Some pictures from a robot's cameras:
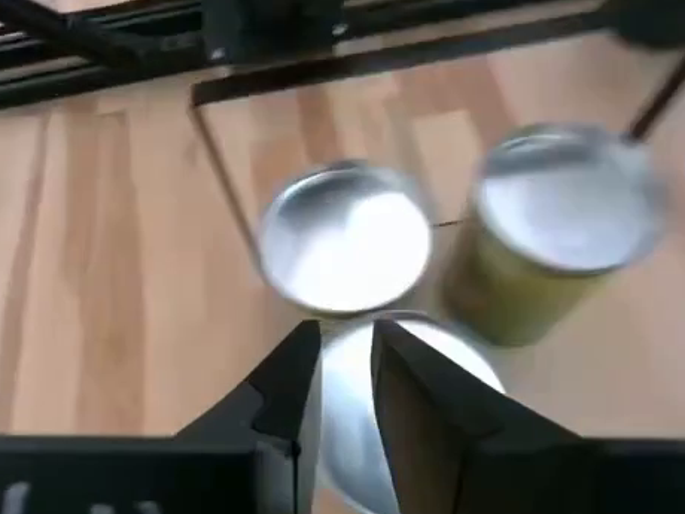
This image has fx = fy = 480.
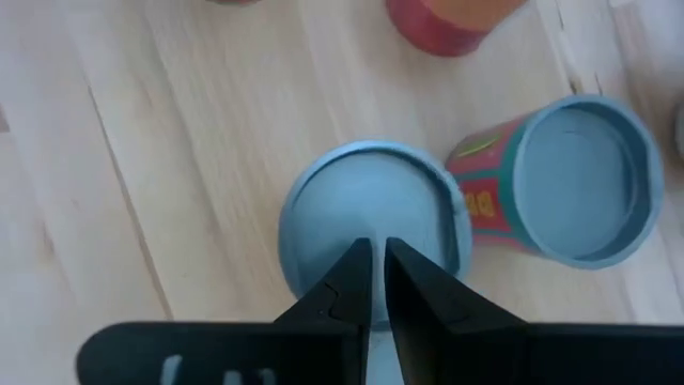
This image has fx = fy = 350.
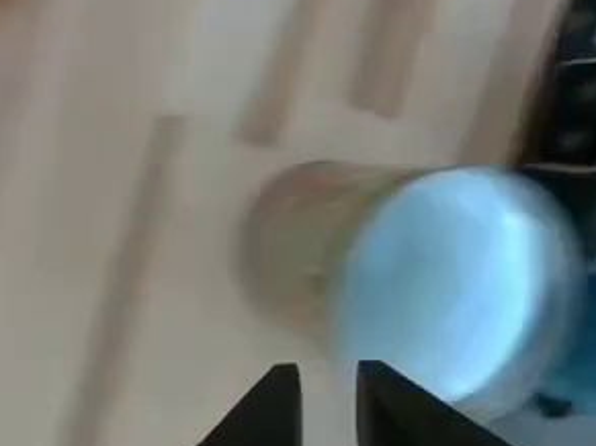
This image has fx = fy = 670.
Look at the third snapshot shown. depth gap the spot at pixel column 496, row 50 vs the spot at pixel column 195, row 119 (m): 0.036
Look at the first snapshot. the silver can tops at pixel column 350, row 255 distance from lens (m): 0.184
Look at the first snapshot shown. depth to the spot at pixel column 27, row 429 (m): 0.290
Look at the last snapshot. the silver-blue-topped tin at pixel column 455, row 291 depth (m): 0.160
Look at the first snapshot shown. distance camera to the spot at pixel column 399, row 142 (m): 0.385
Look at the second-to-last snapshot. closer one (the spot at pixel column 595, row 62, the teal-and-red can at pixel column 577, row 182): teal-and-red can at pixel column 577, row 182
